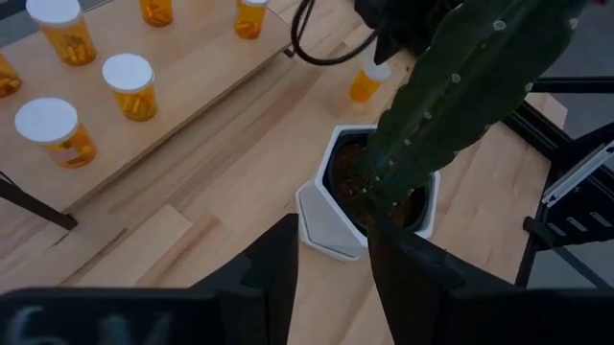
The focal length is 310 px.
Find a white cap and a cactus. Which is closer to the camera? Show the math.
White cap: at (45, 118), depth ≈ 27.0 cm
Cactus: at (502, 38), depth ≈ 15.3 cm
Comparison: 15.3 < 27.0
Closer: cactus
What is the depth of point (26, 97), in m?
0.34
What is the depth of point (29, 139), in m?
0.26
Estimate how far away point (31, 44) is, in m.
0.36
